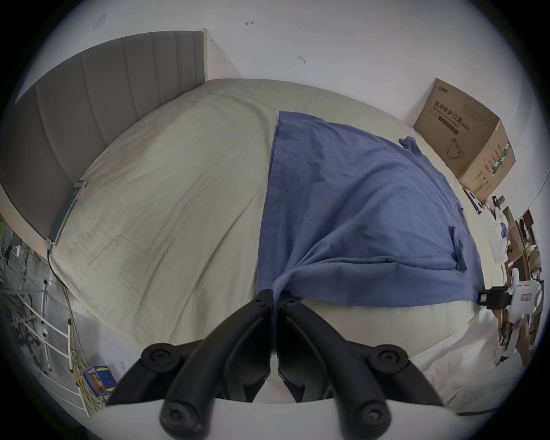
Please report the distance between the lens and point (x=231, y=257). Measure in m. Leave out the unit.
0.167
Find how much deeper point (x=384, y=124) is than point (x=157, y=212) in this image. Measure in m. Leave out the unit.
0.362
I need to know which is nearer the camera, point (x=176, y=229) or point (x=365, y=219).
point (x=176, y=229)
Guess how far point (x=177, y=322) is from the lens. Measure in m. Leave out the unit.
0.121
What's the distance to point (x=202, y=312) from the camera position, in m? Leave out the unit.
0.132
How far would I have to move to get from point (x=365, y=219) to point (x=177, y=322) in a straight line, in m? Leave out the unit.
0.262
